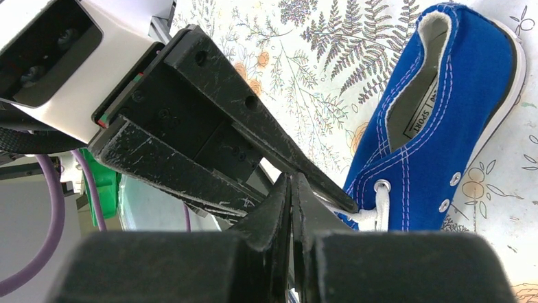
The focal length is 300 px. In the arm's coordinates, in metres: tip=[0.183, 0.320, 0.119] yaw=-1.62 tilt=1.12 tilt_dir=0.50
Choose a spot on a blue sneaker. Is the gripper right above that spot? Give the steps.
Blue sneaker: pixel (396, 201)
Spot straight below the gripper: (355, 170)
Error right in the image ≈ 0.024 m
Error up in the image ≈ -0.017 m
Image right, in the arm's axes = (cos(yaw), sin(yaw)) = (cos(-1.62), sin(-1.62)) = (-0.049, -0.999)
Image up, in the arm's axes = (-sin(yaw), cos(yaw)) = (0.999, -0.049)
Move = error right × image right + error up × image up = 0.024 × (-0.049, -0.999) + (-0.017) × (0.999, -0.049) = (-0.018, -0.023) m
Goal = tip + move = (0.183, 0.320) + (-0.018, -0.023) = (0.165, 0.297) m
Length of the move = √((-0.018)² + (-0.023)²) = 0.029 m
Lined up (within 0.02 m)? 0.029 ≥ 0.02, so no
